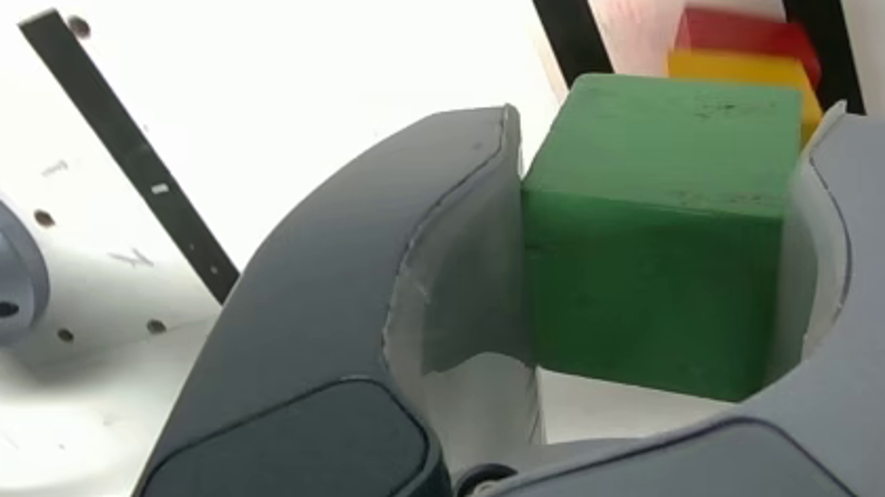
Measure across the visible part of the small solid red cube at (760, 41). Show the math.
Physical size ≈ 4.6 cm
Endpoints: (680, 19), (816, 58)
Size in pixels = sqrt((816 - 680)^2 + (58 - 19)^2) = 141 px
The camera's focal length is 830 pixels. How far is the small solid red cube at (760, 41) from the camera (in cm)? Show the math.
Depth = focal length * physical size / size in pixels = 830 * 4.6 / 141 = 27.1 cm
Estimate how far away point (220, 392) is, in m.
0.08
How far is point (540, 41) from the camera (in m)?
0.29
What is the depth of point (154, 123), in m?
0.33
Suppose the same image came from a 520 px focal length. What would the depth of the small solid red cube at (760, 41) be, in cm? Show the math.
Depth = focal length * physical size / size in pixels = 520 * 4.6 / 141 = 17.0 cm
